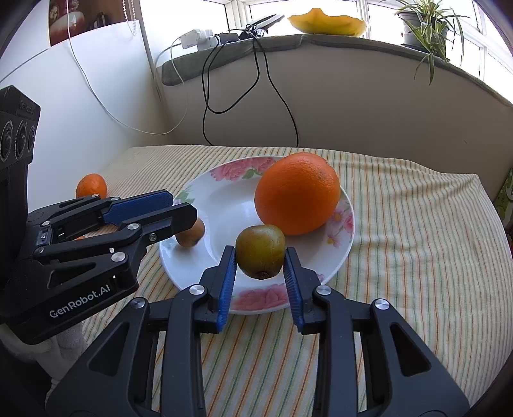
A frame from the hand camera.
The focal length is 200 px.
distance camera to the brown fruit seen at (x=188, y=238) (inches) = 6.2
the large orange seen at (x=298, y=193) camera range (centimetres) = 13.5
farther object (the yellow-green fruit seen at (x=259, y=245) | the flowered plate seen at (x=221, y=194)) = flowered plate
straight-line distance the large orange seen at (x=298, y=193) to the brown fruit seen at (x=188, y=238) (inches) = 3.8
